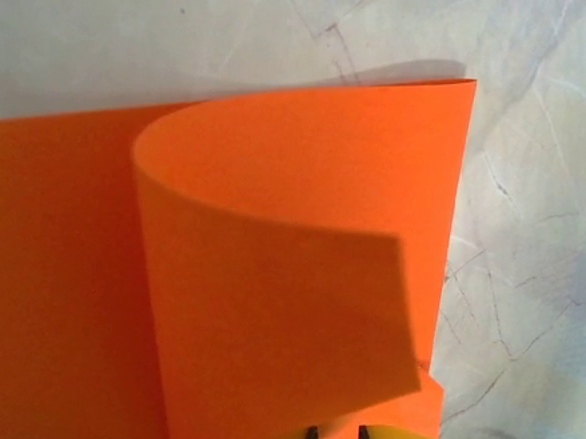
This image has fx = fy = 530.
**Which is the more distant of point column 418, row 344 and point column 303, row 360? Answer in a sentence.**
From the camera's viewpoint, the farther of point column 418, row 344 and point column 303, row 360 is point column 418, row 344.

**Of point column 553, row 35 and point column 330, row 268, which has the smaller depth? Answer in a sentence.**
Of point column 553, row 35 and point column 330, row 268, the one in front from the camera's view is point column 330, row 268.

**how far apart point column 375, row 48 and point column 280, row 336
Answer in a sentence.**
Measured in 3D, the distance from point column 375, row 48 to point column 280, row 336 is 1.7 in.

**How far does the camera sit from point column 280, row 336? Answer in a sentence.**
The camera sees point column 280, row 336 at a depth of 2.9 in.

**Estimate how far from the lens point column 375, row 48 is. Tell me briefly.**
The depth of point column 375, row 48 is 2.9 in.

